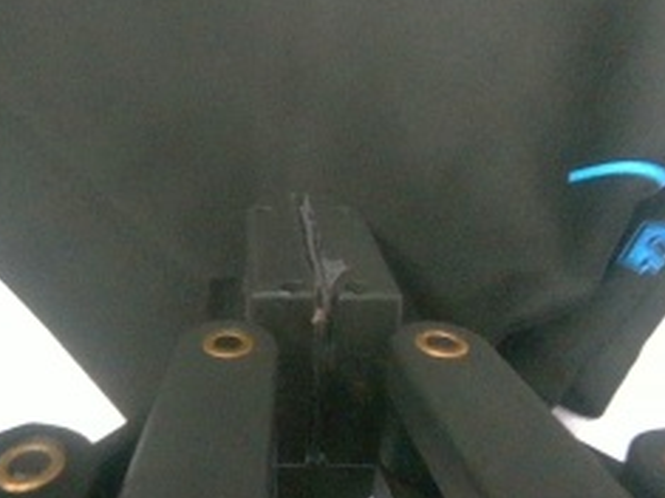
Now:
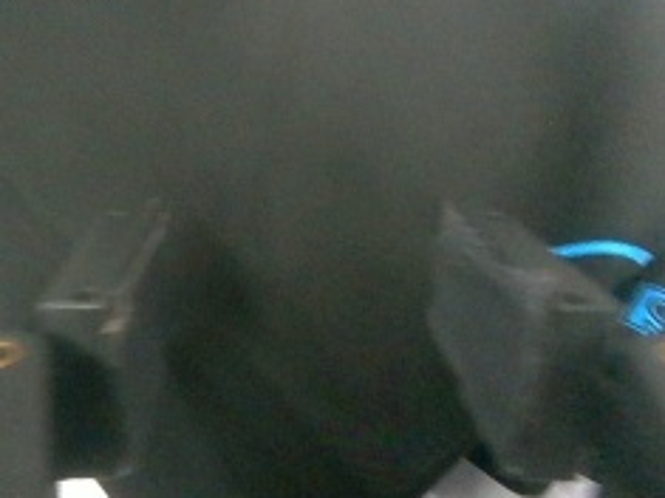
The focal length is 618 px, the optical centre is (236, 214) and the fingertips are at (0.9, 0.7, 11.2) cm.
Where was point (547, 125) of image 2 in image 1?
[573, 47]
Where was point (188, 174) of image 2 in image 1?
[206, 105]
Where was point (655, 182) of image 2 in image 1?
out of view
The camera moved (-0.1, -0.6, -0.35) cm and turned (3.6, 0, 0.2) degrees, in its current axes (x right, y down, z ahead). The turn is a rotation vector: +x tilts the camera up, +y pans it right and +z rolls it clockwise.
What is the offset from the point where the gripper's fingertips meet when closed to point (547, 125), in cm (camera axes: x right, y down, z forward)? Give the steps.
In image 1: (573, 47)
Lens distortion: too large to triangulate
Depth by eye ≈ 13.0 cm
Right of the camera = (x − centre x) × depth ÷ focal length = (547 − 236) × 13.0 ÷ 618 = 6.5 cm
Down from the camera = (y − centre y) × depth ÷ focal length = (125 − 214) × 13.0 ÷ 618 = -1.9 cm
From the fingertips = (right, down, depth) − fingertips = (6.5, -1.9, 13.0) − (0.9, 0.7, 11.2) = (5.6, -2.6, 1.8) cm
Is that point where the fingertips would close? no
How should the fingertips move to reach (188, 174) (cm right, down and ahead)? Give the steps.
In image 1: (206, 105)
Lens distortion: small
With the camera's turn undone = (206, 105) rotated by (-3.6, 0, -0.2) degrees = (206, 145)
Shift in y = 145 − 174 = -29 px
Pixels from centre = 145 − 214 = -69 px
Depth = (focal length × move down − pixels from centre × move ahead) ÷ shift = (618 × (-0.6) − (-69) × (-0.35)) ÷ (-29) = (-370.8 − 24.15) ÷ (-29) = -394.95 ÷ (-29) = 13.6 cm
Right of the camera = (x − centre x) × depth ÷ focal length = (188 − 236) × 13.6 ÷ 618 = -1.1 cm
Down from the camera = (y − centre y) × depth ÷ focal length = (174 − 214) × 13.6 ÷ 618 = -0.9 cm
From the fingertips = (right, down, depth) − fingertips = (-1.1, -0.9, 13.6) − (0.9, 0.7, 11.2) = (-2.0, -1.6, 2.4) cm
Is that point where the fingertips would close? no
